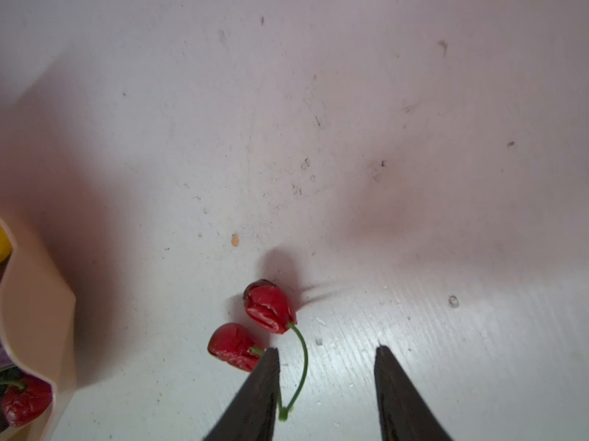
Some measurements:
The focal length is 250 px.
By how much, and which way, is the fruit bowl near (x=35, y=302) off to the side of the gripper? Give it in m.
To line the gripper up with the fruit bowl, it needs to move 0.165 m to the left.
What distance along the pointing axis separates the jaws from the fruit bowl? Give it in m.
The along-axis distance from the fingertips to the fruit bowl works out to 0.046 m.
